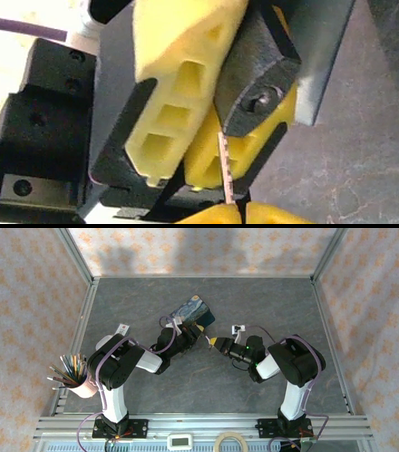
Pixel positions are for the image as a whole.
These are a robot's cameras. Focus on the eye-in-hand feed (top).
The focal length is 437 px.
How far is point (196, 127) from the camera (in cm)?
13.2
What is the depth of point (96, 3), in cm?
19.3
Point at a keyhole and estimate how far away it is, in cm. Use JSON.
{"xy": [264, 98], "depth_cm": 11.8}
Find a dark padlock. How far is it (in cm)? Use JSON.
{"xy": [259, 76], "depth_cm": 11.1}
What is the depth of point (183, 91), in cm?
12.4
